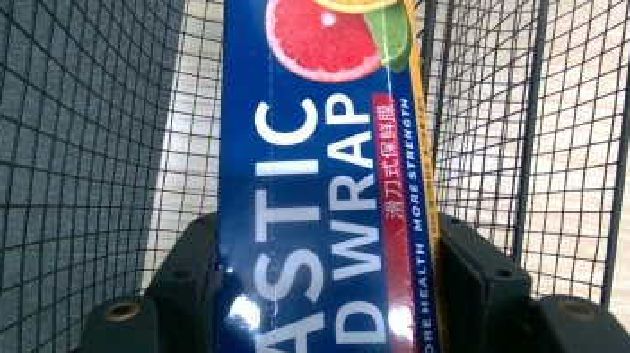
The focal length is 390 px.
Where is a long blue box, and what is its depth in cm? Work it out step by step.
Position in the image: (327, 223)
Endpoints: (218, 215), (435, 215)
Span in the image = 435 - 218 = 217 px
Physical span ≈ 4.5 cm
Depth = focal length · physical span / span in the image = 390 · 4.5 / 217 = 8.1 cm
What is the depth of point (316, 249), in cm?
7.9
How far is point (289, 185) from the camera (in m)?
0.082
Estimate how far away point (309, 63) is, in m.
0.086
